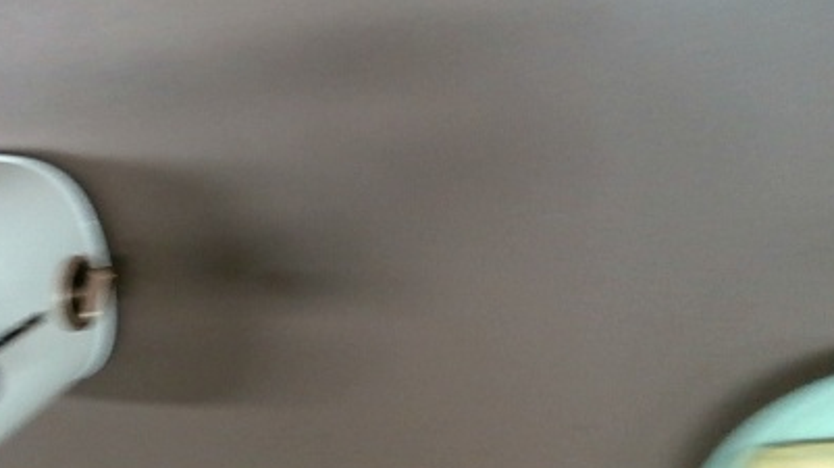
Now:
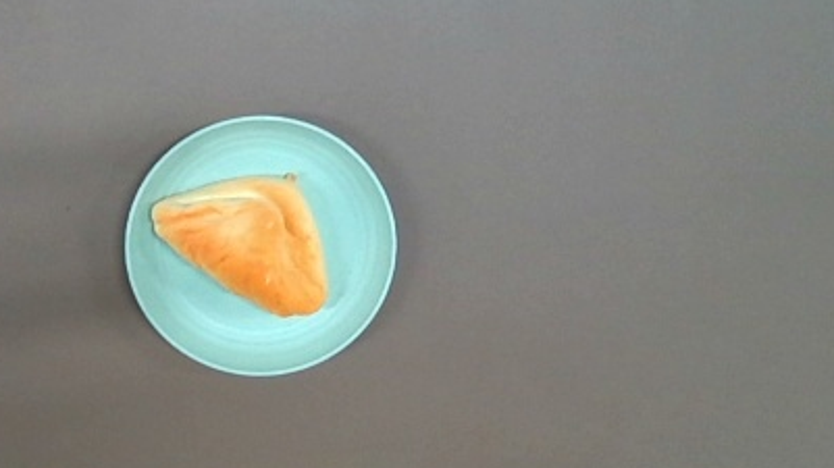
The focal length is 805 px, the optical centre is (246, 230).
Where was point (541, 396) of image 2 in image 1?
out of view
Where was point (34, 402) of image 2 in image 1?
out of view
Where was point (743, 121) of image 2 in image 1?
out of view
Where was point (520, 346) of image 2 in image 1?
out of view
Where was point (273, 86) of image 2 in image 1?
out of view
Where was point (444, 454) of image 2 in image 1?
out of view
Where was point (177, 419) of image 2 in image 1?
out of view
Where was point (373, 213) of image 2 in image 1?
out of view
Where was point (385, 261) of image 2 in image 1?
out of view
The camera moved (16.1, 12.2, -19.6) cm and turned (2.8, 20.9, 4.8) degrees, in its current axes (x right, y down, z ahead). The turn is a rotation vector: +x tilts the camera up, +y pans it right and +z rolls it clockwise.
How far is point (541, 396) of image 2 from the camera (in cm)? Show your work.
Match in image 1: out of view, so can't triangulate
Depth ~ 65.2 cm
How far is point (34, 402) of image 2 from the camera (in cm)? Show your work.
Match in image 1: out of view, so can't triangulate
Depth ~ 64.7 cm
